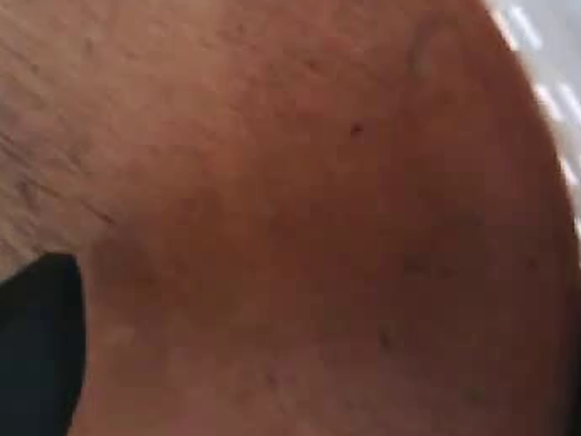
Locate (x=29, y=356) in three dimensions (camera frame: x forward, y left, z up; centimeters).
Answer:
(10.1, 3.1, -1.6)

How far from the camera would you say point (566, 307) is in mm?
110

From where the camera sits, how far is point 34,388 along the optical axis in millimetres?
104

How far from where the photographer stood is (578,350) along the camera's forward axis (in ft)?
0.358

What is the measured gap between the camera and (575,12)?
15.4 cm

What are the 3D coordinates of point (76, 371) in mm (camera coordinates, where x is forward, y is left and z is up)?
(119, 30, -21)

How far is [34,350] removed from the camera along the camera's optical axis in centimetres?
10.2

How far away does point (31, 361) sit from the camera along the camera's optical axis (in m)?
0.102

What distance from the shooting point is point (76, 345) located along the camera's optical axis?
0.118 meters

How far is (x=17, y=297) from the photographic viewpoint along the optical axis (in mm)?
102

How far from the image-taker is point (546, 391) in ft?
0.375
